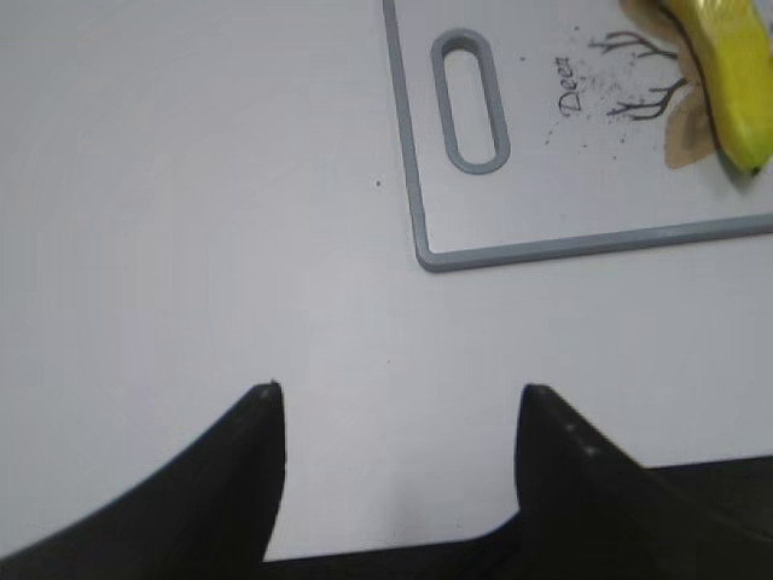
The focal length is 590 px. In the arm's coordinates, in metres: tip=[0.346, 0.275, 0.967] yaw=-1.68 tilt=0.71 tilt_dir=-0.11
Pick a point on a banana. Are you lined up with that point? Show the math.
Banana: pixel (726, 30)
Going straight down, the gripper lands at: (392, 469)
Gap right in the picture ≈ 0.200 m
Gap up in the picture ≈ 0.256 m
Picture right, in the arm's axes = (cos(yaw), sin(yaw)) = (cos(-1.68), sin(-1.68)) = (-0.109, -0.994)
Picture up, in the arm's axes = (-sin(yaw), cos(yaw)) = (0.994, -0.109)
Move = gap right * picture right + gap up * picture up = 0.200 * (-0.109, -0.994) + 0.256 * (0.994, -0.109) = (0.233, -0.227) m
New position = tip + move = (0.346, 0.275) + (0.233, -0.227) = (0.579, 0.048) m
Distance to move = sqrt(0.233^2 + (-0.227)^2) = 0.325 m
Lined up (within 0.02 m)? 0.325 >= 0.02, so no
